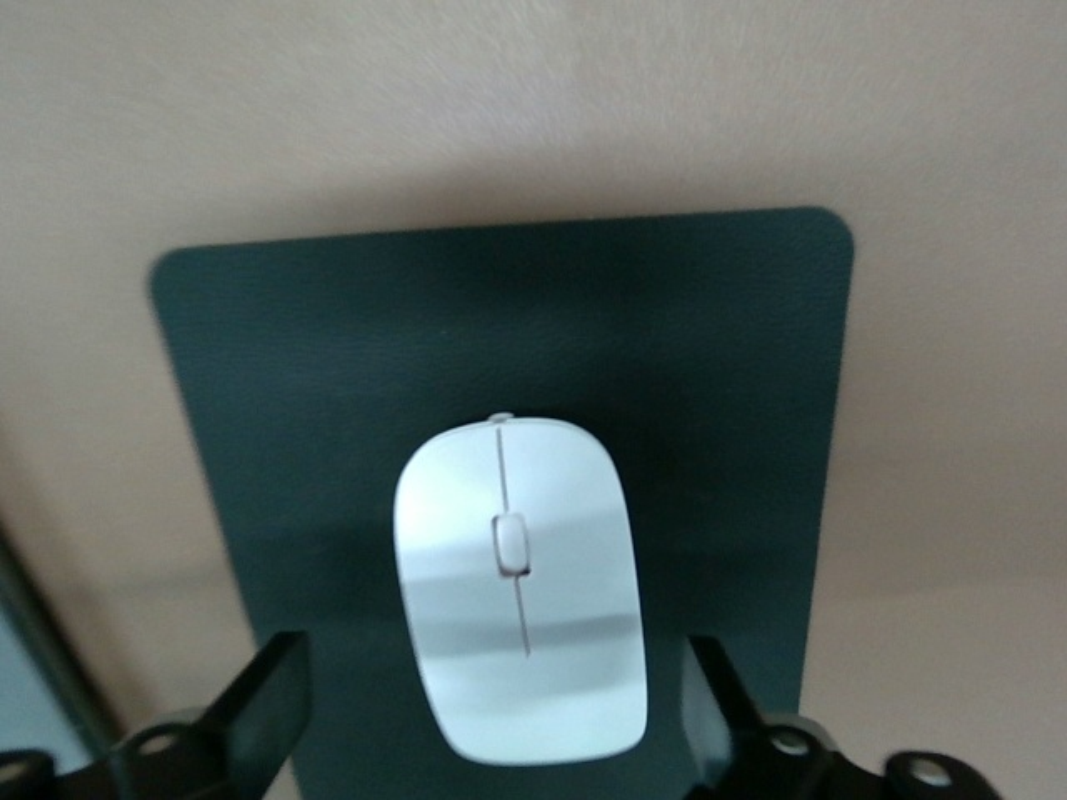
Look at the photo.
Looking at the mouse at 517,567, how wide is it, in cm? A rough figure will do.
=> approximately 6 cm
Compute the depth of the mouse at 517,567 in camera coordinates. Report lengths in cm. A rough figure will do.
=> approximately 16 cm
